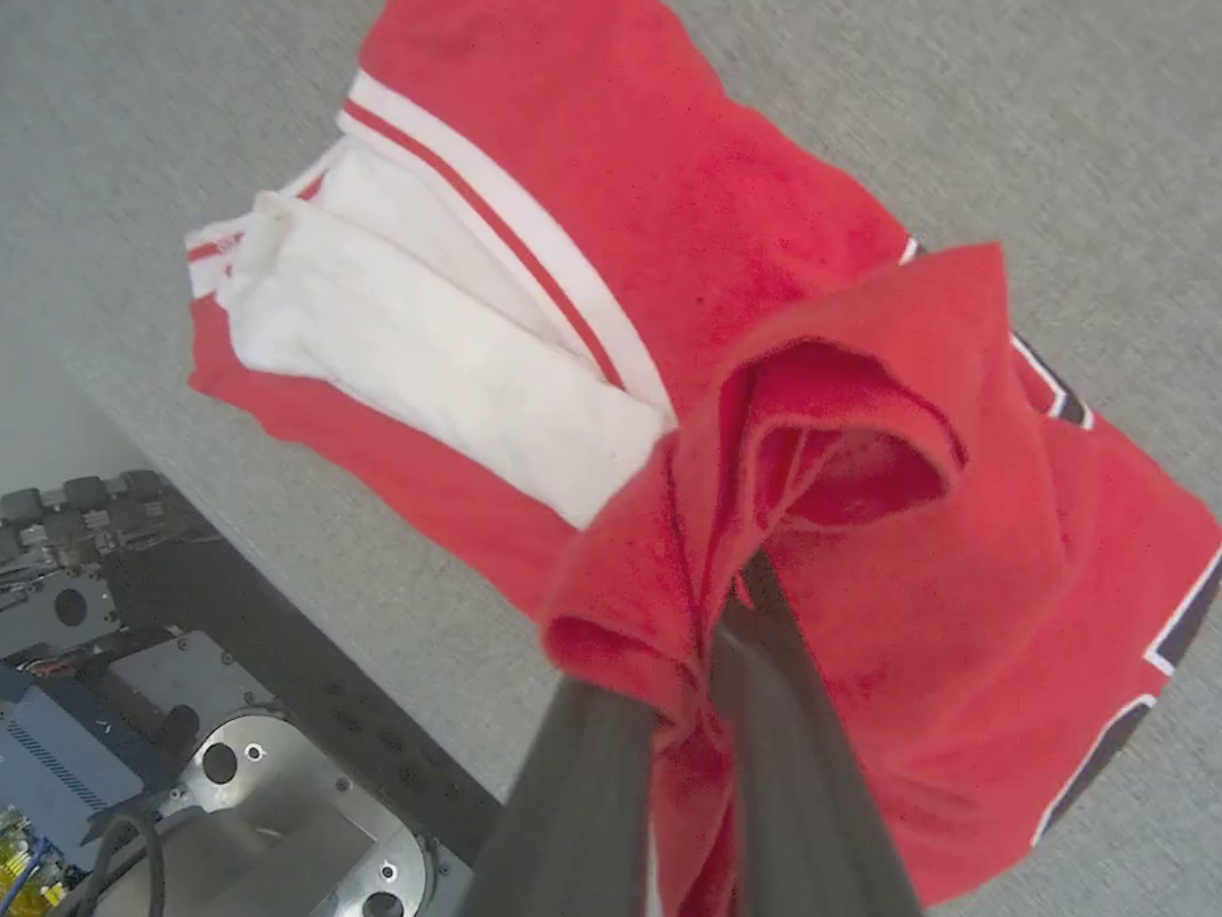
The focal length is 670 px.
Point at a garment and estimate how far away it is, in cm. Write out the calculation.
Location: (555, 212)
Edges: (362, 47), (1041, 833)
Size in pixels = √((1041 - 362)² + (833 - 47)²) = 1039 px
Physical size ≈ 25.1 cm
Depth = focal length × physical size / size in pixels = 670 × 25.1 / 1039 = 16.2 cm
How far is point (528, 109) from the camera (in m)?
0.168
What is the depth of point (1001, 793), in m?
0.139
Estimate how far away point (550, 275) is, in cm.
17.0
